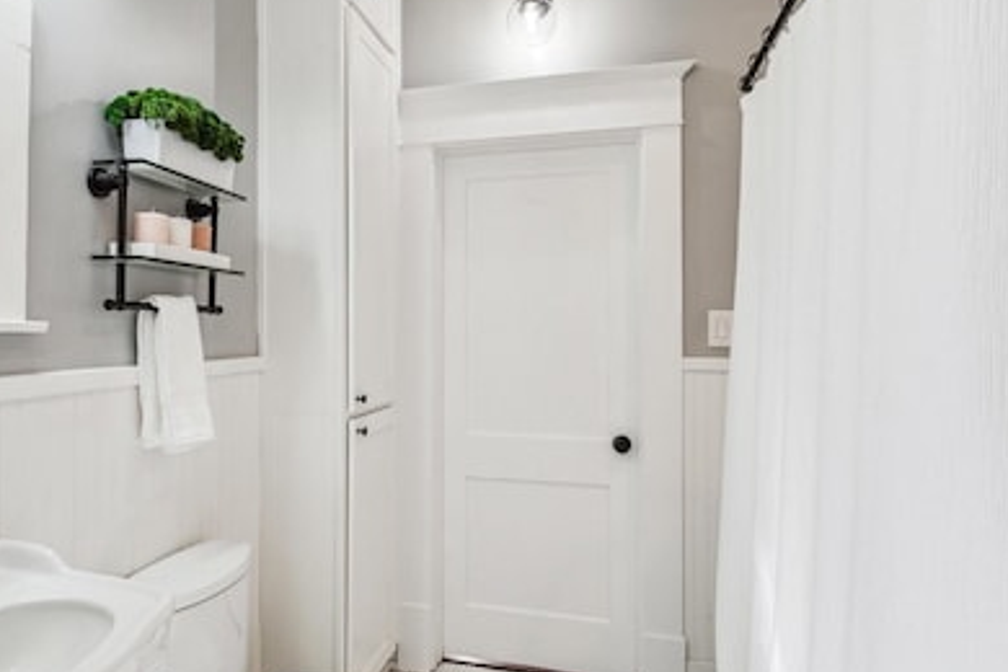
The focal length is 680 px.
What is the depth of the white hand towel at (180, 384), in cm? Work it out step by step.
Edges: (170, 295), (178, 452)
Physical size ≈ 35.7 cm
Size in pixels = sqrt((178 - 170)^2 + (452 - 295)^2) = 157 px
Depth = focal length * physical size / size in pixels = 680 * 35.7 / 157 = 154.6 cm
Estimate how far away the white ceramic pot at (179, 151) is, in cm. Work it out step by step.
Edges: (120, 133), (236, 170)
Physical size ≈ 25.9 cm
Size in pixels = sqrt((236 - 120)^2 + (170 - 133)^2) = 122 px
Depth = focal length * physical size / size in pixels = 680 * 25.9 / 122 = 144.4 cm
